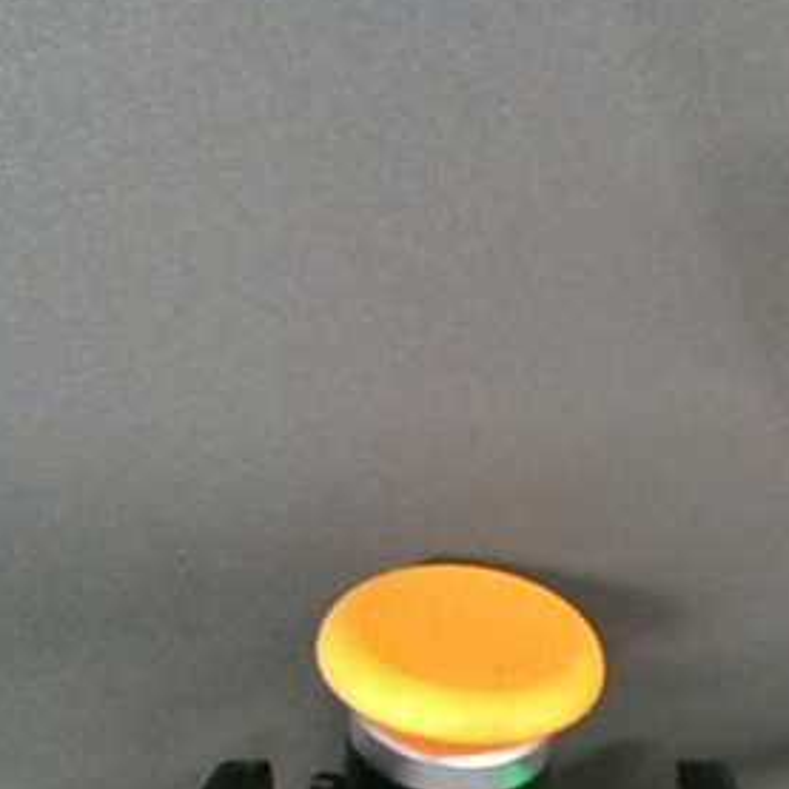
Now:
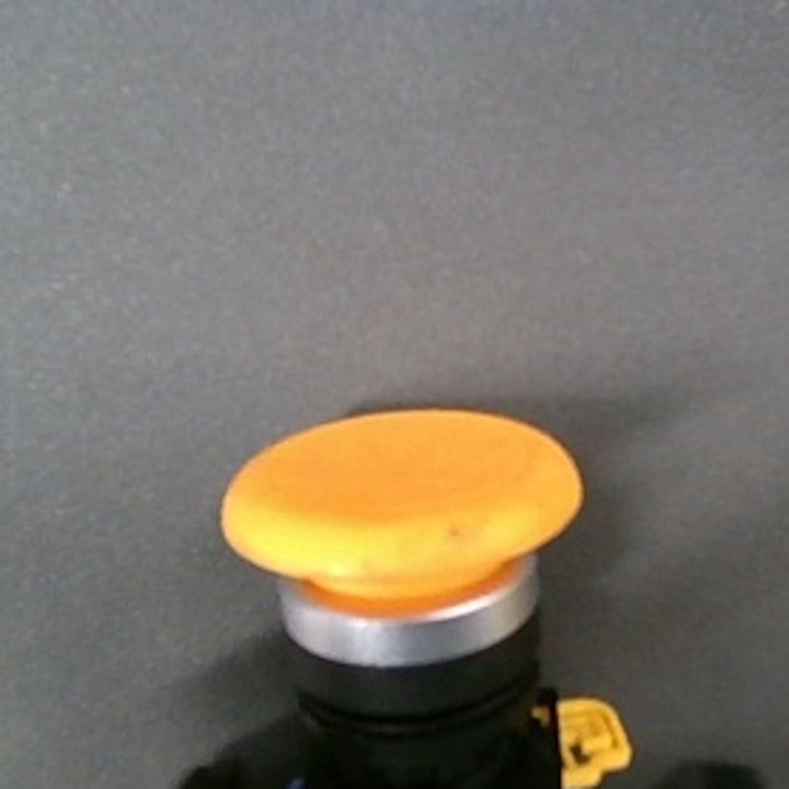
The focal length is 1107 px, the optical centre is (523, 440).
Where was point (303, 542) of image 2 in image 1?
moved
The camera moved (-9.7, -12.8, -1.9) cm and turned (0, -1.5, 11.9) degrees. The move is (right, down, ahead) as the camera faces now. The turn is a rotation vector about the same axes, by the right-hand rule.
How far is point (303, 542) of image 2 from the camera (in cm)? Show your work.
Same point in image 1: it moved, so can't triangulate
Depth ~ 11.3 cm
